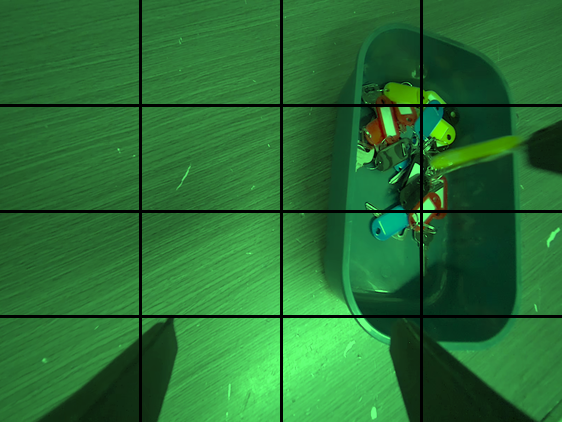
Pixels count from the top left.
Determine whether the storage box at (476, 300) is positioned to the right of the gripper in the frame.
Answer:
yes
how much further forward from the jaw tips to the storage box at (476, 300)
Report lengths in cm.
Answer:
around 9.3 cm
